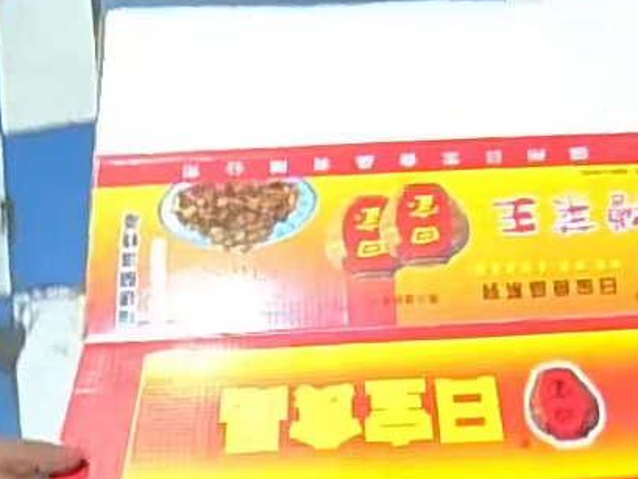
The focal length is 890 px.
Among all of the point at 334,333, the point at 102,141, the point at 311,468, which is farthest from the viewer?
the point at 102,141

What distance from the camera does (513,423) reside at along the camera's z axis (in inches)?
17.00

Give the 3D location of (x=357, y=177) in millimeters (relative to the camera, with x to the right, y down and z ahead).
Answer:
(22, -35, 502)

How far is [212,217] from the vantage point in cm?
49.9

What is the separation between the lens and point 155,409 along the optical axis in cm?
44.4

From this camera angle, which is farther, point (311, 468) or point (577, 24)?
point (577, 24)

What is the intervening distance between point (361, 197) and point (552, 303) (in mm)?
120

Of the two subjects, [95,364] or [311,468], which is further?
[95,364]

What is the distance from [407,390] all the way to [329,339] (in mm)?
51

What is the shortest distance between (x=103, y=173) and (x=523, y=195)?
23.6 cm

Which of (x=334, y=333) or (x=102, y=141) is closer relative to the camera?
(x=334, y=333)

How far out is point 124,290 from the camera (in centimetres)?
49.1

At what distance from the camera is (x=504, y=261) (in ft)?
1.580

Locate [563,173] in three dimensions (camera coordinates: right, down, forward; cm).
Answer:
(14.0, -3.8, 50.1)

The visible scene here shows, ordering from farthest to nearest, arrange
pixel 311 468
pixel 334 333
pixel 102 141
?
pixel 102 141 > pixel 334 333 > pixel 311 468

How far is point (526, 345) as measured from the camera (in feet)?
1.529

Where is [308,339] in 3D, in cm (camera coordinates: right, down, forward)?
(-0.5, 5.3, 47.5)

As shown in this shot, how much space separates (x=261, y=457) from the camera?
1.411ft

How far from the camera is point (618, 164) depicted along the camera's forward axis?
19.75 inches

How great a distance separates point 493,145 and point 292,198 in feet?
0.391

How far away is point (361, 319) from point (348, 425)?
6.2 centimetres

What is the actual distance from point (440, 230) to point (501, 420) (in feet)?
0.364

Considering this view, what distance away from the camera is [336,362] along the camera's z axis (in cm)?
46.3
